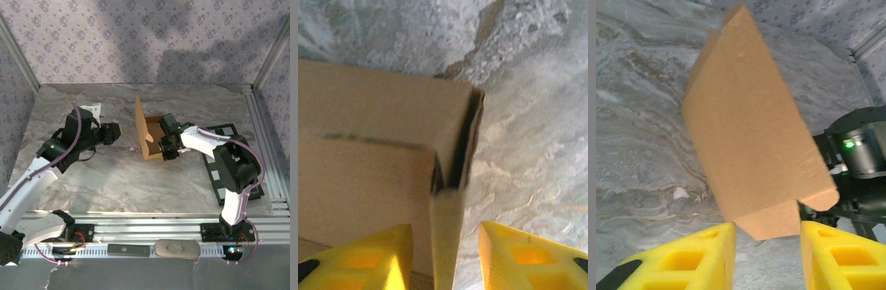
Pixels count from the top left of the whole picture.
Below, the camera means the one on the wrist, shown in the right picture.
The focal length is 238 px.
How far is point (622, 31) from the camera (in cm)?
39.8
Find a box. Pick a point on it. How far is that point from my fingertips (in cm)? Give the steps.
Where the fingertips would meet: pixel (766, 234), depth ~ 9.3 cm
Box: pixel (748, 127), depth ~ 24.9 cm
Ahead = object depth - fingertip depth = 24.9 - 9.3 = 15.6 cm
Right of the fingertips ~ -1.7 cm
Down from the fingertips ~ -5.4 cm
Total distance = sqrt(ahead**2 + right**2 + down**2) = sqrt(15.6**2 + (-1.7)**2 + (-5.4)**2) = 16.6 cm
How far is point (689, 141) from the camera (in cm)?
38.4
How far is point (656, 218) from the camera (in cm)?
31.7
